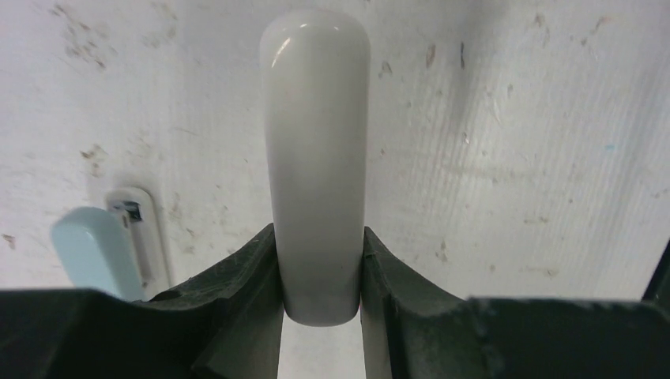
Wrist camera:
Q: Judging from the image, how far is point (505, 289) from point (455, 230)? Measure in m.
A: about 0.054 metres
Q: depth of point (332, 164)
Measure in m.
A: about 0.093 metres
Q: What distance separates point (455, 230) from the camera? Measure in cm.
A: about 20.7 centimetres
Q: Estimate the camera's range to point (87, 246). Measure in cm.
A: about 17.4 centimetres
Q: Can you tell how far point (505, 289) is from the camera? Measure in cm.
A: about 21.7 centimetres
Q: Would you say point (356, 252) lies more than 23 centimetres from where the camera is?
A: no
